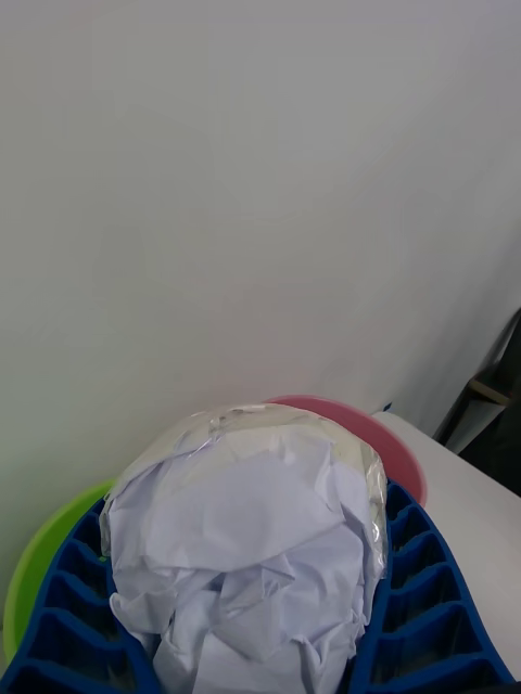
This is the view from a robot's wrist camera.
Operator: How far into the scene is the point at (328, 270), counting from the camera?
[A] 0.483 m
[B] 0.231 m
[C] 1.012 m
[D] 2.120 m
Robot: A
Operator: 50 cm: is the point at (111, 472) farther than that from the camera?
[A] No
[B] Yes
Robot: A
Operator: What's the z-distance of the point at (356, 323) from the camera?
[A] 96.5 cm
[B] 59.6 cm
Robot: B
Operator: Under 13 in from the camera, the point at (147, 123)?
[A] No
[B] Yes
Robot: B
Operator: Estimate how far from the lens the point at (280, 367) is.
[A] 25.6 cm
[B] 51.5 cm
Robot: B
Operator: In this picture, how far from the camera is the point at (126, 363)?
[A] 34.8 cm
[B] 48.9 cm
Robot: A
